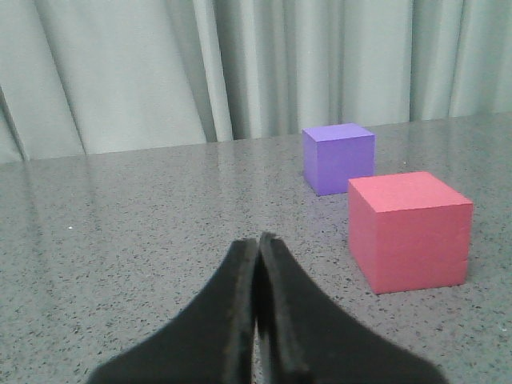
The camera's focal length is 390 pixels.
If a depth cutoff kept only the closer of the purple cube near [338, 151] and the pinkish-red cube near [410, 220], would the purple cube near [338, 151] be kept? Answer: No.
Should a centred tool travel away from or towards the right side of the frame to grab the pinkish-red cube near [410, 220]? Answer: Towards.
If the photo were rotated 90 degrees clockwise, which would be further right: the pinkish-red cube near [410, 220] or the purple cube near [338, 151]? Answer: The purple cube.
